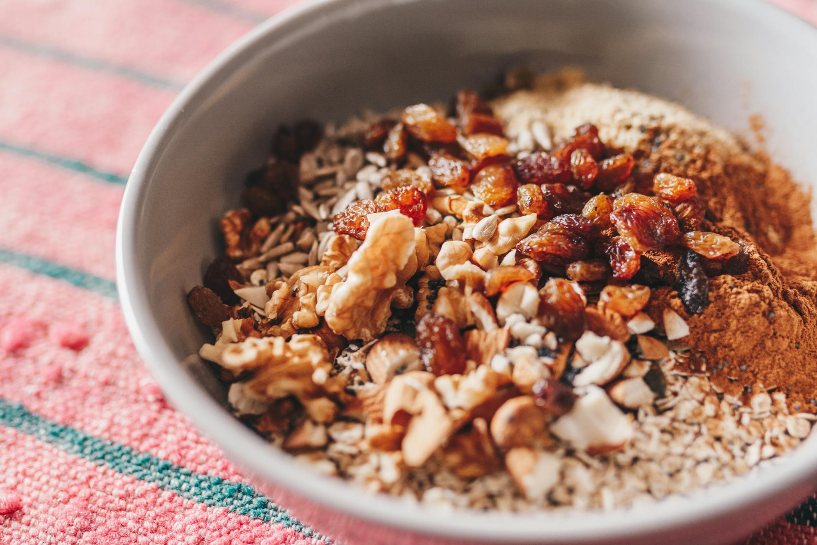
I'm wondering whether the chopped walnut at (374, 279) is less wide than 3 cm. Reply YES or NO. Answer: YES
